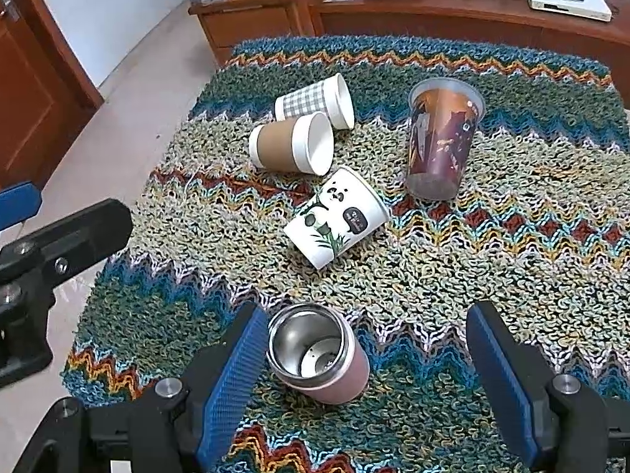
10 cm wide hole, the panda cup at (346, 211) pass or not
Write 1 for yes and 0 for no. 1
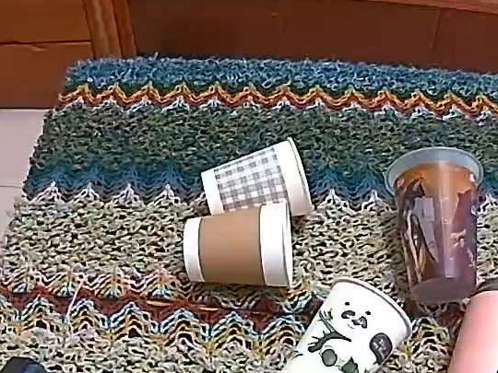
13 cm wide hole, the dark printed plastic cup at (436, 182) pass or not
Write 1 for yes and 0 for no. 1
